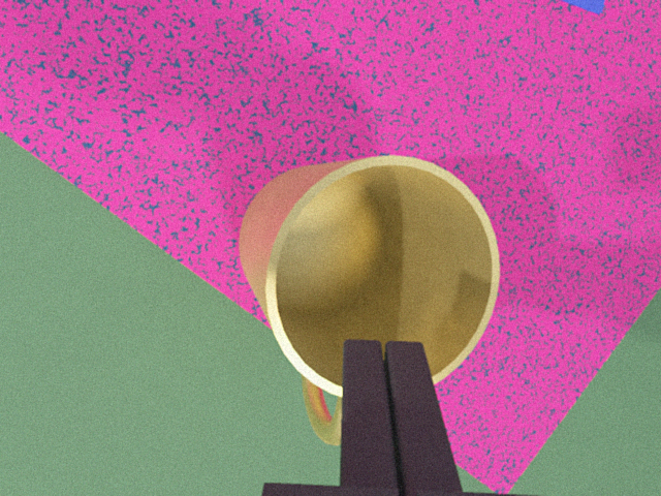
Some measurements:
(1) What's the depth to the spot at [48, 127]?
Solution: 22.0 cm or so.
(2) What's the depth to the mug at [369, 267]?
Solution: 26.9 cm or so.
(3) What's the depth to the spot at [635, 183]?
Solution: 31.7 cm or so.
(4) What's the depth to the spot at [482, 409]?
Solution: 30.9 cm or so.
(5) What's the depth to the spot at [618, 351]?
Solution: 33.6 cm or so.
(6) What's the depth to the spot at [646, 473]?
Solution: 36.1 cm or so.
